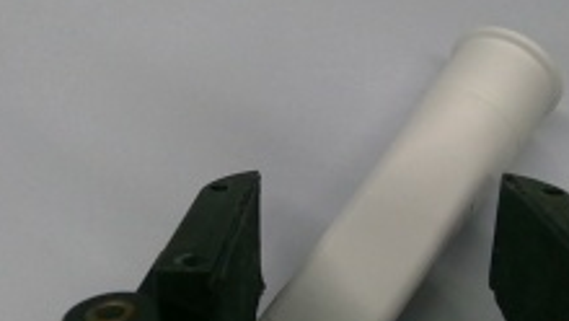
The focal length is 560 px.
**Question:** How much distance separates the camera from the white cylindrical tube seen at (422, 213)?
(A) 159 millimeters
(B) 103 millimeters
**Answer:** B

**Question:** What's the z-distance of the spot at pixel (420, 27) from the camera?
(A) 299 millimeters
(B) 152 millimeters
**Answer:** B

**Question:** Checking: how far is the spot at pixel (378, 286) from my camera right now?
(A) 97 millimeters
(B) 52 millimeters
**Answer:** A

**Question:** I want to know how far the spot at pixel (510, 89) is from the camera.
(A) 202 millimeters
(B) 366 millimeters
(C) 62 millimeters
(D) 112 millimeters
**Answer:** D

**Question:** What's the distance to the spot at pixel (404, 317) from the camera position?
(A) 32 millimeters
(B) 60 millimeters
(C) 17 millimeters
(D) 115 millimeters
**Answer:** D

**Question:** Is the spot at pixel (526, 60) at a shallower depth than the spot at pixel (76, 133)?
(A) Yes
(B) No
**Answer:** A

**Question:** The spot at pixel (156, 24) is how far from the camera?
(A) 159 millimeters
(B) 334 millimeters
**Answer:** A

